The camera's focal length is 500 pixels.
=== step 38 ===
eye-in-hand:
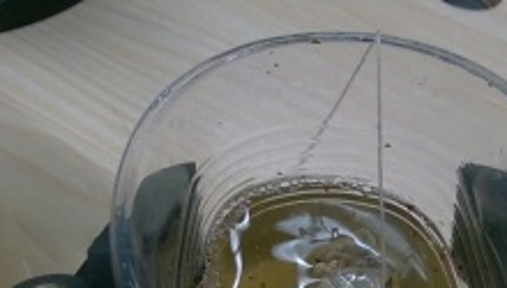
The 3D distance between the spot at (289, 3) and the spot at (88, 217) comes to 178 mm.
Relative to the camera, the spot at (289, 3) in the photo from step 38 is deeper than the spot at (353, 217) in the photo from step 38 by 164 mm.
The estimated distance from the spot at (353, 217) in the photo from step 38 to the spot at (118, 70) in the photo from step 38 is 170 mm.
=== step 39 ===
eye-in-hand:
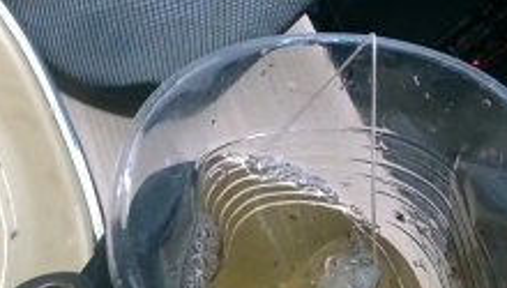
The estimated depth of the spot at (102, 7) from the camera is 276 mm.
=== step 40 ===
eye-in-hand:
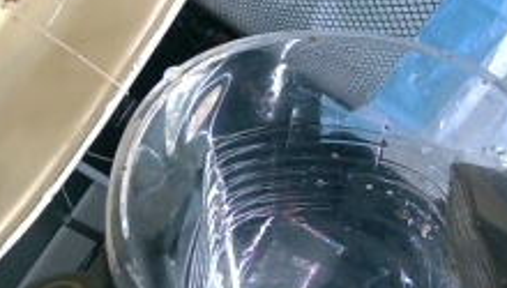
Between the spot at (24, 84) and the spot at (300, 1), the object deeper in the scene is the spot at (300, 1).
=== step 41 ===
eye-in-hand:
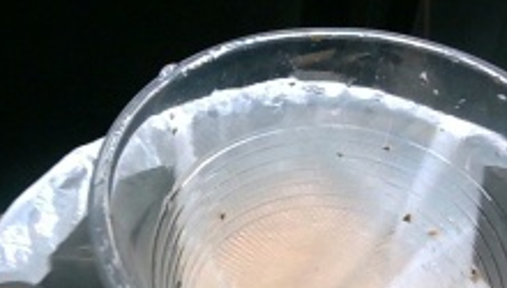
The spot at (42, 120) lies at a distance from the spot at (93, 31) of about 248 mm.
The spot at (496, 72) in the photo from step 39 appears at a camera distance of 1937 mm.
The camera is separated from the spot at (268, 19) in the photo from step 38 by 301 mm.
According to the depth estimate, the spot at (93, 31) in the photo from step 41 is 1177 mm from the camera.
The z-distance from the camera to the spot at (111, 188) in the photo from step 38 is 223 mm.
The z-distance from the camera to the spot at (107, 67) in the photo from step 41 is 1244 mm.
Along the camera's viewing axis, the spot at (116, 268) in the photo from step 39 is 77 mm out.
